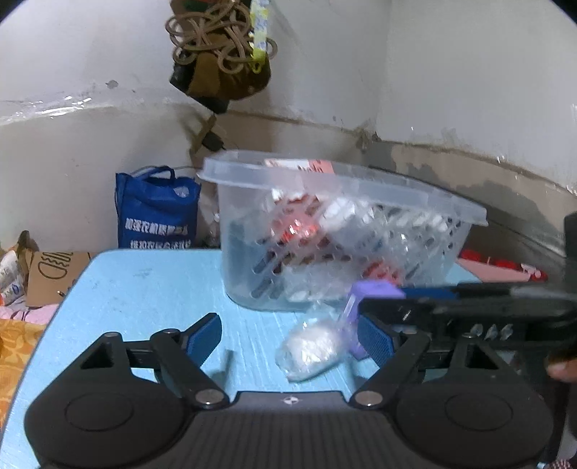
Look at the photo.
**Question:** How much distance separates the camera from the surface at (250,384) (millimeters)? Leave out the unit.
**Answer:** 166

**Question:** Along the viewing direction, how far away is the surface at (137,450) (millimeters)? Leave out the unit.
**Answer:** 37

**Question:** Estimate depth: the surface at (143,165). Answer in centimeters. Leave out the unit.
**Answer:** 72.5

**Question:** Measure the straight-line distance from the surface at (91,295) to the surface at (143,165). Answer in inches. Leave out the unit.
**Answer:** 25.6

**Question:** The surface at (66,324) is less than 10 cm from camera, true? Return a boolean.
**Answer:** false

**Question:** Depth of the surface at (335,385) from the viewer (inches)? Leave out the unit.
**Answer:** 6.9

